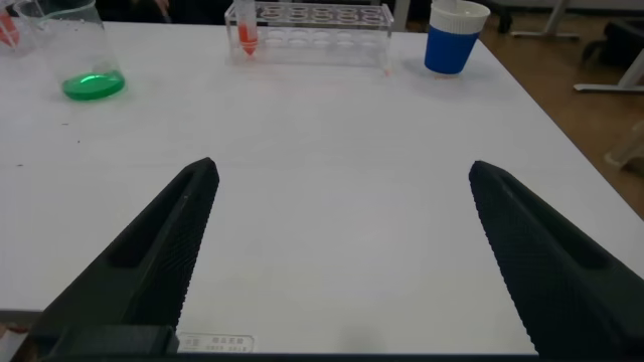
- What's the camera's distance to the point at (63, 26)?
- 0.356 metres
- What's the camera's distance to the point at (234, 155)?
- 0.352 metres
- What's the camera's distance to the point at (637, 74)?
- 1.888 metres
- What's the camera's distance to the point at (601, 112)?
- 1.825 metres
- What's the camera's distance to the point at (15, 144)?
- 0.354 metres
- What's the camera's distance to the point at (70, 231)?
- 0.274 metres
